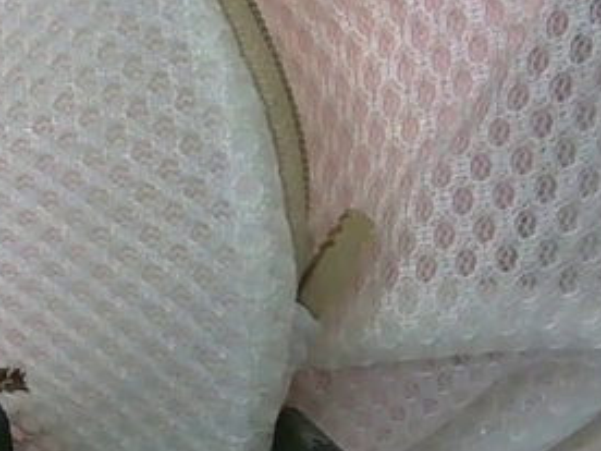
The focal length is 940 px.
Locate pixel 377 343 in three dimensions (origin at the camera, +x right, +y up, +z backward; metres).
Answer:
(0.011, -0.017, -0.141)

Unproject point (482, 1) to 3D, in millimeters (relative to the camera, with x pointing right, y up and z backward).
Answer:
(23, 29, -133)

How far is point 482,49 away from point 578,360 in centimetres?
4.9

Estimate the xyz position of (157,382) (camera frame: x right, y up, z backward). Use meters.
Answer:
(-0.020, -0.022, -0.132)

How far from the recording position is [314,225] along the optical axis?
0.143 meters

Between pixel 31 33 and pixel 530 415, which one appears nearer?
pixel 31 33

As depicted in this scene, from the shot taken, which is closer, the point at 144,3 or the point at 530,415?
the point at 144,3

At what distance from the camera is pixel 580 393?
15.3cm

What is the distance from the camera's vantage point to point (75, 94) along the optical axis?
5.14 inches

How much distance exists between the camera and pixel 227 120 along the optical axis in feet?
0.406

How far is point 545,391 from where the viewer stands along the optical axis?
0.153 metres

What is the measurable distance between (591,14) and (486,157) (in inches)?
0.85

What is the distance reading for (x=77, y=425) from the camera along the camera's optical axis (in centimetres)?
13.6

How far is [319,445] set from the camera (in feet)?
0.410

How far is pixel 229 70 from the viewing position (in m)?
0.124

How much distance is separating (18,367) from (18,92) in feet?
0.135

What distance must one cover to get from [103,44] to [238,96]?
0.021m

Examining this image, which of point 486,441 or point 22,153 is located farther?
point 486,441

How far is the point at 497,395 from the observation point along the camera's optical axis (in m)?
0.152

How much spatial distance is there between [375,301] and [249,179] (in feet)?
0.097

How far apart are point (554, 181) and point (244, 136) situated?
0.140 ft
